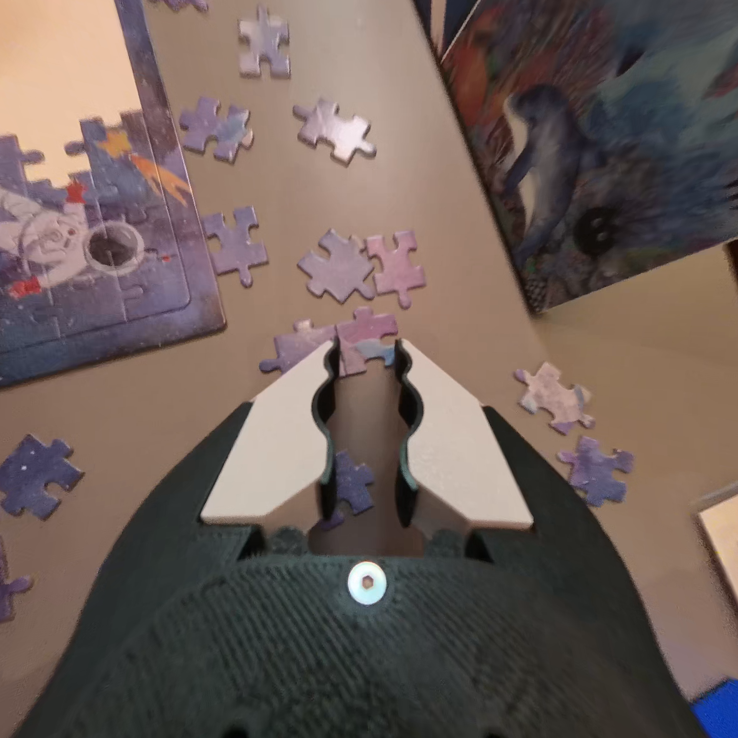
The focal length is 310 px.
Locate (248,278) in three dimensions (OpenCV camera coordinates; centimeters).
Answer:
(-6.2, -4.7, 16.0)

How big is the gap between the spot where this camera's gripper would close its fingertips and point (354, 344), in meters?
0.01

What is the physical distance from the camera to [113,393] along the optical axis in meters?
0.15

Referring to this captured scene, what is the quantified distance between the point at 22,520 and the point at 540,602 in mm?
213

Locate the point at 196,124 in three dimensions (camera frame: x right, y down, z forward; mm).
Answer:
(-92, -130, 164)

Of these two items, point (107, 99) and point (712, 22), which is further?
point (107, 99)

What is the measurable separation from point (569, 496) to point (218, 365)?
15.1cm

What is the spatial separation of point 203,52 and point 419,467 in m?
0.24

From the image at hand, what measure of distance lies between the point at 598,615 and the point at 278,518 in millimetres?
58

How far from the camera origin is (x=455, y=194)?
173 millimetres

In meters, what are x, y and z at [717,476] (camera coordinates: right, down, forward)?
(0.190, 0.058, 0.169)

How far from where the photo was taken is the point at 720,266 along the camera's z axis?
0.589ft

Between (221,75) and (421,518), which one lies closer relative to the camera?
(421,518)

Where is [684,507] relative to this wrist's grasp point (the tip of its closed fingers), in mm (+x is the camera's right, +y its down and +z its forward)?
(169, 89, 14)

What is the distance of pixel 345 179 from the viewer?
0.554ft

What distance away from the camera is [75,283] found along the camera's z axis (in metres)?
0.15

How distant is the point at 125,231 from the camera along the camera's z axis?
15.7 cm

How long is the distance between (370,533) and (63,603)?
14.4 cm

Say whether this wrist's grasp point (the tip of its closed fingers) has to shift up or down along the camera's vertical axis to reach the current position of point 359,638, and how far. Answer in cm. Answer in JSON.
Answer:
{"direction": "down", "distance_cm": 5.3}

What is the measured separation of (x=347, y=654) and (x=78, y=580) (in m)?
0.18

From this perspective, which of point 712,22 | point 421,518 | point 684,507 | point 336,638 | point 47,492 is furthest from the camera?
point 684,507

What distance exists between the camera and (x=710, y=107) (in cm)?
9.9

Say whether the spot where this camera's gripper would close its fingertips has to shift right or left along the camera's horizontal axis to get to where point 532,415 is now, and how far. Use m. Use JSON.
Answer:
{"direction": "right", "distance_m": 0.087}

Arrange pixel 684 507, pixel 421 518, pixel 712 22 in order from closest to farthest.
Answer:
pixel 421 518 → pixel 712 22 → pixel 684 507

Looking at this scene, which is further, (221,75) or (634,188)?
(221,75)

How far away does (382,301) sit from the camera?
0.542 ft

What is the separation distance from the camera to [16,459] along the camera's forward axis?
0.14 meters
